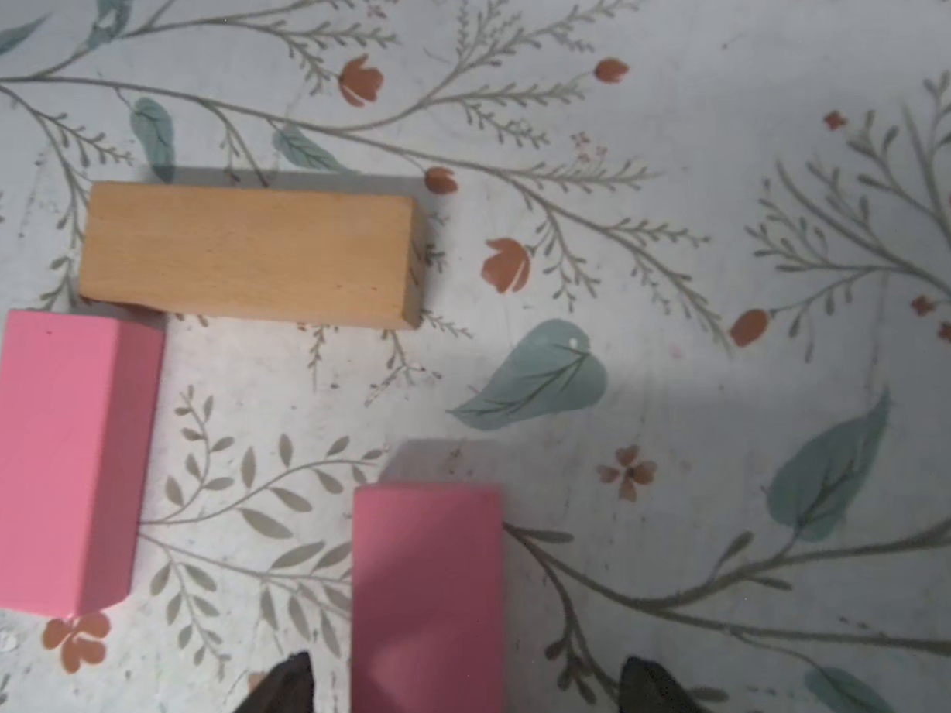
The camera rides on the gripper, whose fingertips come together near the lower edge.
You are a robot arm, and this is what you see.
Q1. Need the left-right offset of the shaded pink block seen at (x=425, y=581) wrt the fingertips. Roughly is fine.
A1. left 1 centimetre

Q2. Straight-line distance, gripper fingertips to the tan block seen at (x=246, y=256)? Roughly is fine.
A2. around 9 centimetres

Q3. Report the distance the bright pink block seen at (x=62, y=460) lies ahead of the fingertips along the gripper's heading. Roughly is fine.
A3. around 3 centimetres

Q4. How do I reposition the tool tip sideways and up or down so it's aimed at the bright pink block seen at (x=62, y=460)? Roughly is fine.
A4. left 9 centimetres / up 3 centimetres

Q5. I'm the arm. In my wrist camera, how far is the shaded pink block seen at (x=425, y=581) above or below where I'm pointing? Roughly is fine.
A5. up 2 centimetres

